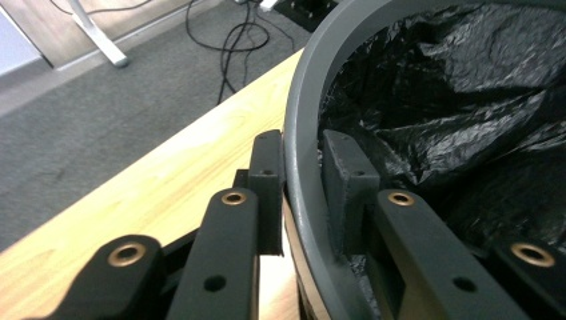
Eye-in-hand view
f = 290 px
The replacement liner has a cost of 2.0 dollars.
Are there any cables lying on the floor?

Yes, some dark cables are lying on the carpet in the background.

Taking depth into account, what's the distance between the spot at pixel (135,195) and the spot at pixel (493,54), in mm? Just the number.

404

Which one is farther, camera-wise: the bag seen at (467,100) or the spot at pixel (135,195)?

spot at pixel (135,195)

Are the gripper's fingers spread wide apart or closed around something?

Closed around the grey rim

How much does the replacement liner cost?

2.0 dollars

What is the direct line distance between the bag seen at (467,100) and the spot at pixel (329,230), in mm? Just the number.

156

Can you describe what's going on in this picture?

A black two-fingered gripper is holding the curved grey rim of a container lined with shiny black plastic. Beside it is a pale wooden surface, and beyond that there is a grey carpeted floor with some dark cables on it.

